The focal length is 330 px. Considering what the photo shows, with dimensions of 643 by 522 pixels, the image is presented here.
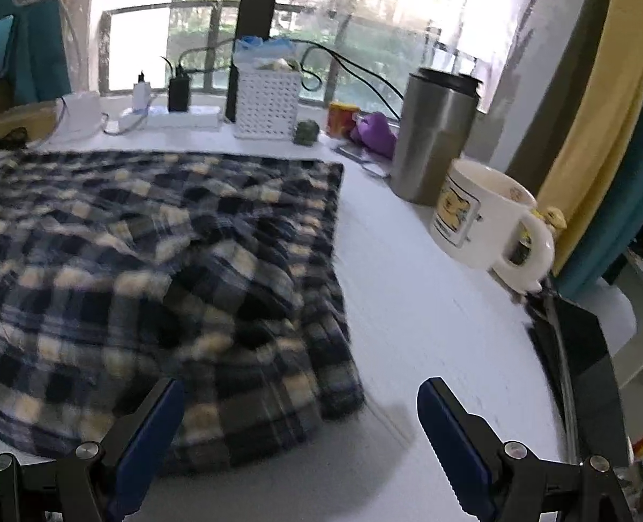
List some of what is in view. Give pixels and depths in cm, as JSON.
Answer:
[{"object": "white mug", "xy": [487, 216], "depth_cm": 27.7}, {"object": "white basket", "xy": [267, 104], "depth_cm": 47.0}, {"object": "steel tumbler", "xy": [433, 136], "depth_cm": 34.5}, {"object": "bare table", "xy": [423, 302], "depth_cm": 25.0}]

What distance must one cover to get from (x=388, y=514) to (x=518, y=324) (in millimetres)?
207

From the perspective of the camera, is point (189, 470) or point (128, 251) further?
point (128, 251)

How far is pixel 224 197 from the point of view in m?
0.264

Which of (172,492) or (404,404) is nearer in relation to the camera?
(172,492)

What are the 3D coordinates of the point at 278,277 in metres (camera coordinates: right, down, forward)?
(-0.025, 0.009, 0.195)

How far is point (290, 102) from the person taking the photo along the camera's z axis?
47.5 centimetres

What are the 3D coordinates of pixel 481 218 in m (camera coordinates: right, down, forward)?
(0.149, -0.042, 0.283)

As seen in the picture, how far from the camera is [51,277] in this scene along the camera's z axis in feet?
0.456

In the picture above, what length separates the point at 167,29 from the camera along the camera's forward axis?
64.37 inches

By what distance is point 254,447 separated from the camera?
123 mm

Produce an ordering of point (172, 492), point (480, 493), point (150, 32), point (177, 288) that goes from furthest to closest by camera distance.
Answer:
point (150, 32), point (177, 288), point (172, 492), point (480, 493)

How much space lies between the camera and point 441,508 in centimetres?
12.4

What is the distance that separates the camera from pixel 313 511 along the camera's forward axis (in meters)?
0.116

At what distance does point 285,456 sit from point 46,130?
26.38 inches

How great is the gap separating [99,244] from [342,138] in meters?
0.481

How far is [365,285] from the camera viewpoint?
0.251m
